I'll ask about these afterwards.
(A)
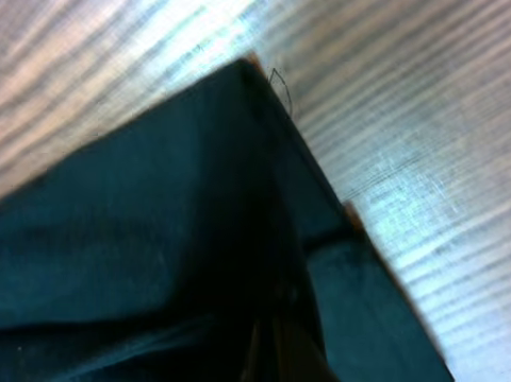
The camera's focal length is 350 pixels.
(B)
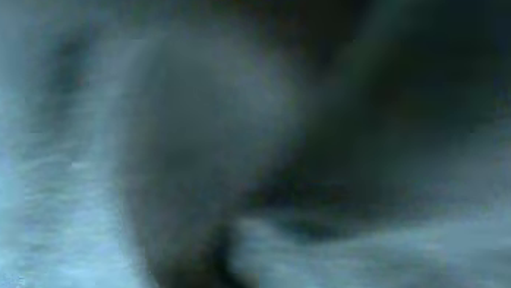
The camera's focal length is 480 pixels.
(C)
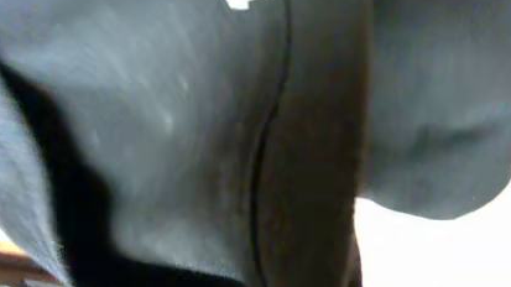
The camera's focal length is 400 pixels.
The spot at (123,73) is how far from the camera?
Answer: The depth is 14.8 cm.
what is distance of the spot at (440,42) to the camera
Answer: It's 10.9 cm away.
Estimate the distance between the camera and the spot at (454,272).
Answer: Roughly 19.1 cm.
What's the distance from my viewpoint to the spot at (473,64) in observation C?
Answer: Close to 11.1 cm.
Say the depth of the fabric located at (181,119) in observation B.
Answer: 10.7 cm or so.
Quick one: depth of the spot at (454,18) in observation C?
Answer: About 10.5 cm.
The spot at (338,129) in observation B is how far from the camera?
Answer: I'd say 9.9 cm.
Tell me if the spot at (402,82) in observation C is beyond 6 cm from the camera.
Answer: yep
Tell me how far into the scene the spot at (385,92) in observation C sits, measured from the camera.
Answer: 12.3 cm.
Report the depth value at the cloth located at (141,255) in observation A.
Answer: 16.2 cm or so.
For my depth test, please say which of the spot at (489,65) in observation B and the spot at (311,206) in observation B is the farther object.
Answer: That's the spot at (311,206) in observation B.
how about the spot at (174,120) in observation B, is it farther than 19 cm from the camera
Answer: nope
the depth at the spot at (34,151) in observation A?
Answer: 14.9 cm from the camera.
